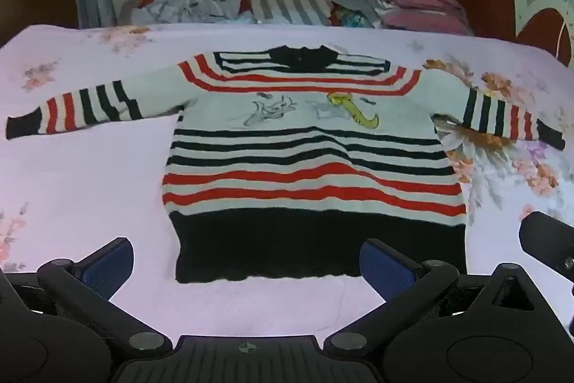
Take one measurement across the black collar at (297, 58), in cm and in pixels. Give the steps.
Actual span ≈ 14.8 cm
Endpoints: (270, 58), (336, 59)
Span in pixels = sqrt((336 - 270)^2 + (59 - 58)^2) = 66 px
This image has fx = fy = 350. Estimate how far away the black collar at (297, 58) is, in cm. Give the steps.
Depth = focal length * actual span / span in pixels = 350 * 14.8 / 66 = 78.5 cm
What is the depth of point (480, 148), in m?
0.524
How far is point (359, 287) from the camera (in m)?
0.352
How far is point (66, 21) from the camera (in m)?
2.038
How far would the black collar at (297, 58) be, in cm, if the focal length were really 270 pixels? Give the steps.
Depth = focal length * actual span / span in pixels = 270 * 14.8 / 66 = 60.5 cm
